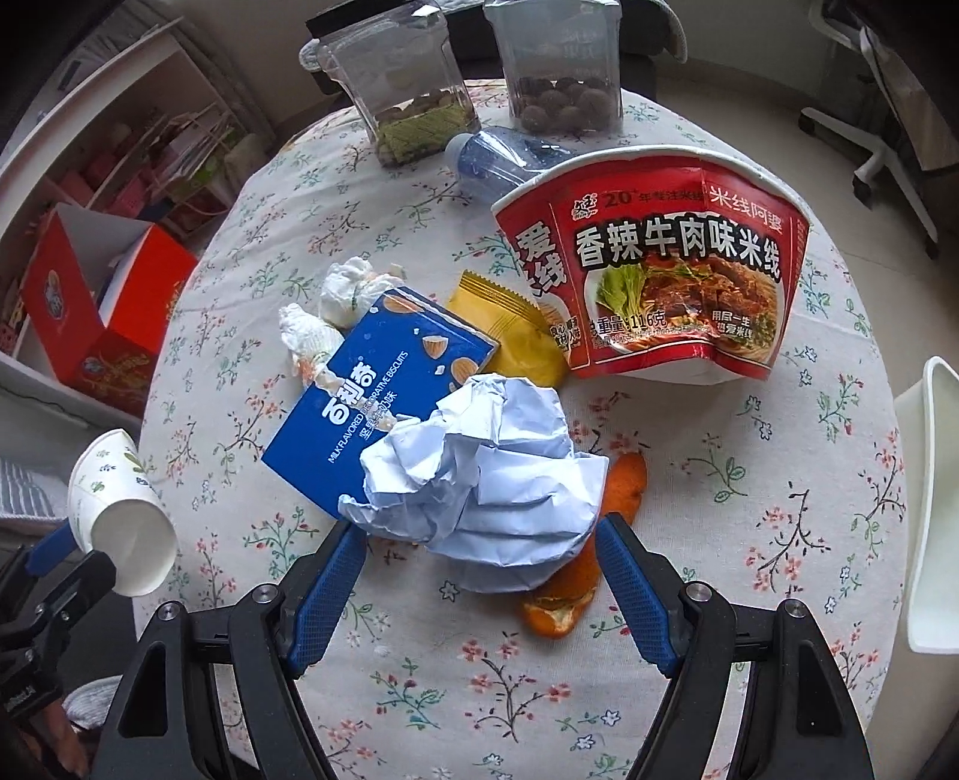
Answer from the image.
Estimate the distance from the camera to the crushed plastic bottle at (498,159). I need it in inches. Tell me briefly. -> About 6.9 inches.
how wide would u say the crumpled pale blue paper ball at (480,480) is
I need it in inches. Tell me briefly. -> Looks like 2.9 inches.
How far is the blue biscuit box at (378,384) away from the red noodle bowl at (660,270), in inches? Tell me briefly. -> I get 4.5 inches.
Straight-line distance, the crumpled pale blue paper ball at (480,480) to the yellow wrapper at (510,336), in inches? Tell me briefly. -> Roughly 3.4 inches in a straight line.
